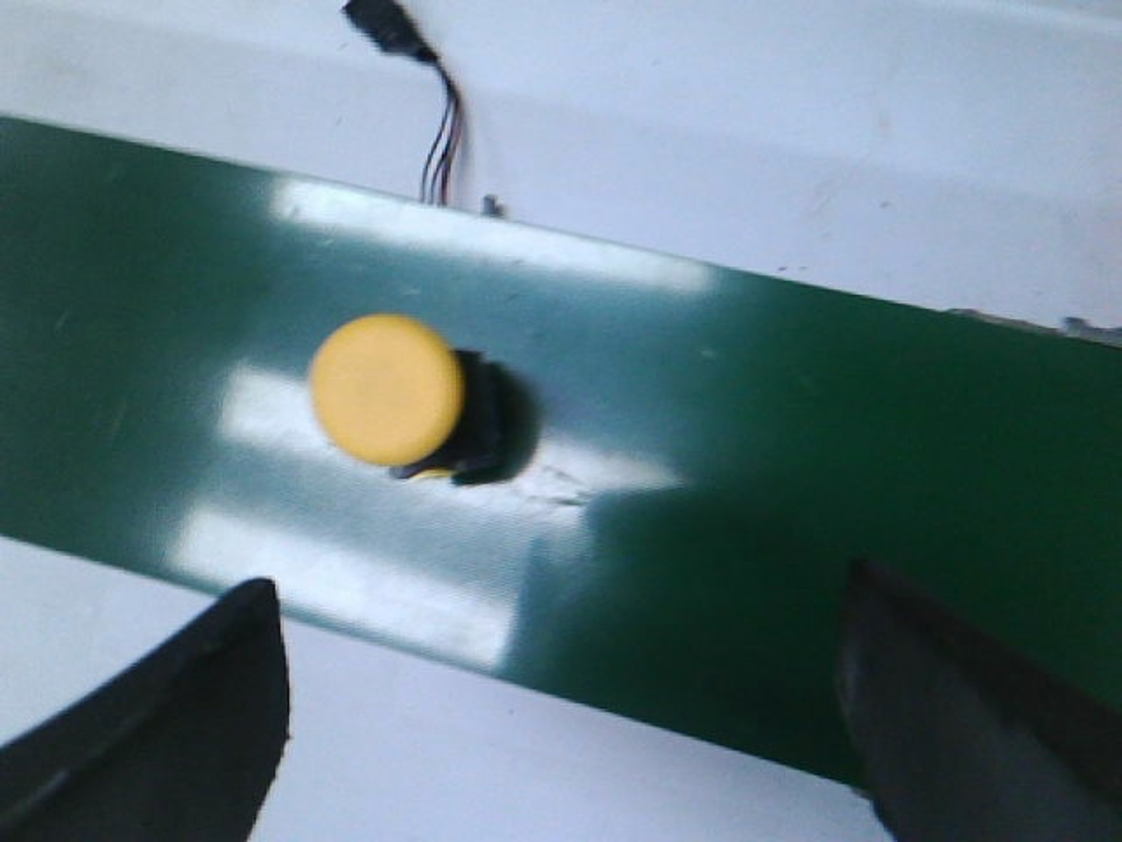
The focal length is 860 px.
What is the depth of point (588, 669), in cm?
27.0
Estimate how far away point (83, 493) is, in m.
0.295
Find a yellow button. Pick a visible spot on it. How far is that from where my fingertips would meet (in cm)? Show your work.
Where the fingertips would meet: at (577, 637), depth ≈ 11.7 cm
Yellow button: at (388, 378), depth ≈ 19.3 cm
Ahead = object depth − fingertip depth = 19.3 − 11.7 = 7.6 cm
Right of the fingertips ≈ -4.0 cm
Down from the fingertips ≈ -3.7 cm
Total distance = √(ahead² + right² + down²) = √(7.6² + (-4.0)² + (-3.7)²) = 9.4 cm
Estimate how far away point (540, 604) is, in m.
0.274
